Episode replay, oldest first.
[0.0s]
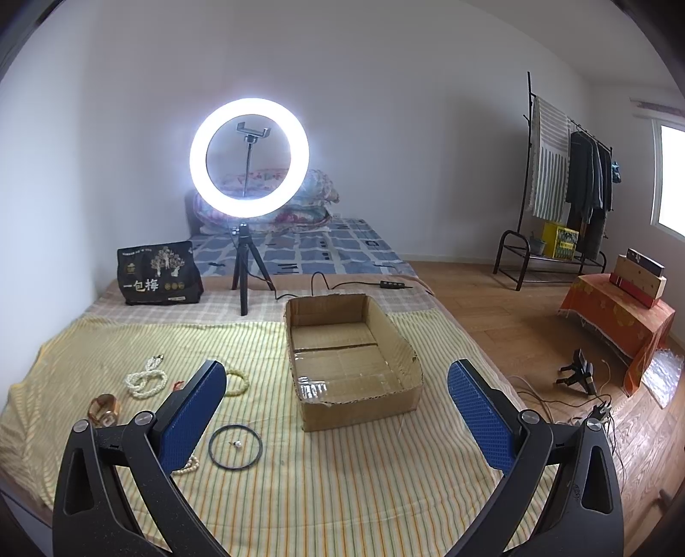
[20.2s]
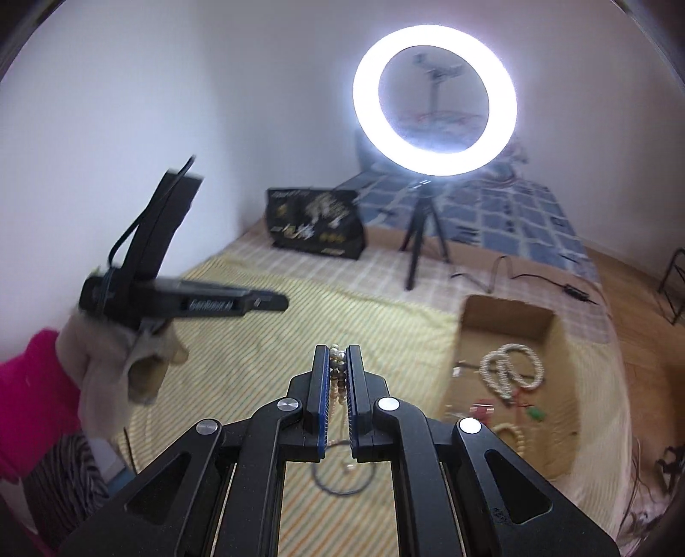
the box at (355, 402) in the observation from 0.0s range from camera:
11.3 inches
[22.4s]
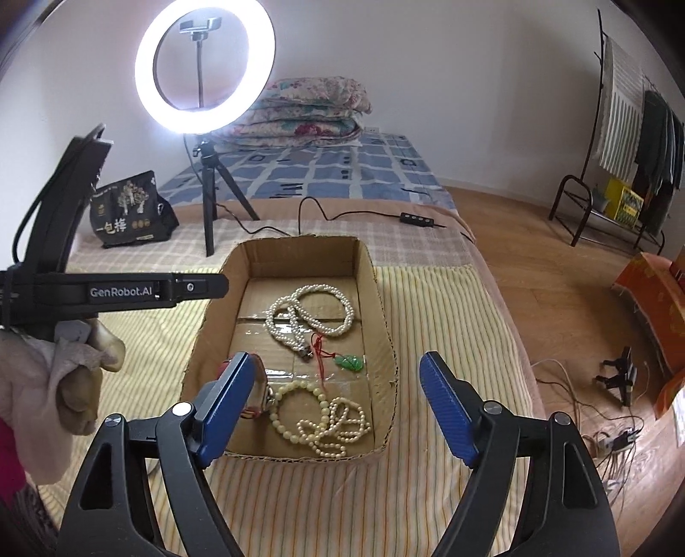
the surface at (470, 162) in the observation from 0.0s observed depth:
66.4 inches
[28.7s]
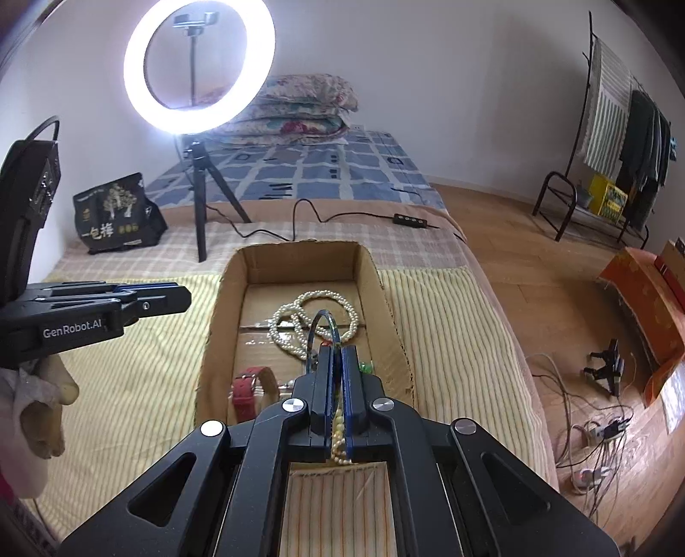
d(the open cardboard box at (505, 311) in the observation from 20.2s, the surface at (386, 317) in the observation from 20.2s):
7.8 inches
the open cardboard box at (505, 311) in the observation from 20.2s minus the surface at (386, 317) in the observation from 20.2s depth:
-3.2 inches
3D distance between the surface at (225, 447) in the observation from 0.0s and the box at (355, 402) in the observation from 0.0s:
6.9 inches
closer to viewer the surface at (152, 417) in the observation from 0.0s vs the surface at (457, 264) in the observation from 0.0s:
The surface at (152, 417) in the observation from 0.0s
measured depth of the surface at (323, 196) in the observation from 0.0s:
49.2 inches
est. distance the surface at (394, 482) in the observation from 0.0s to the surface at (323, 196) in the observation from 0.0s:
47.9 inches
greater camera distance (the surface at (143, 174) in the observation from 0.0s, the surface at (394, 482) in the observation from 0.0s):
The surface at (143, 174) in the observation from 0.0s
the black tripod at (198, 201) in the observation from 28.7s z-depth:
15.1 inches
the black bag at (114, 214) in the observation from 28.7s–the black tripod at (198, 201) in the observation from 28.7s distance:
8.8 inches
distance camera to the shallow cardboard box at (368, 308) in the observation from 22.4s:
11.4 inches
